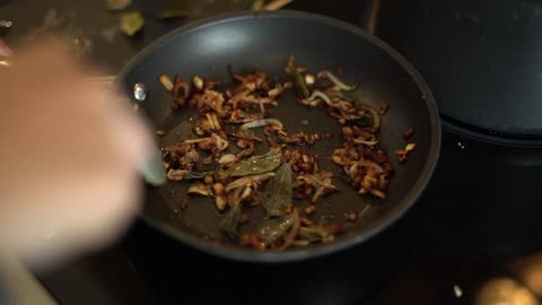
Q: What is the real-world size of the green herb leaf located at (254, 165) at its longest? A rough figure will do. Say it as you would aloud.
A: Five centimetres
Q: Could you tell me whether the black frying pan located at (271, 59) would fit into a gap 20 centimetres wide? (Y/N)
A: N
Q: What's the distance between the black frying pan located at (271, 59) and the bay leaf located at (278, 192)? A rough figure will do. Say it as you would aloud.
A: Sixteen centimetres
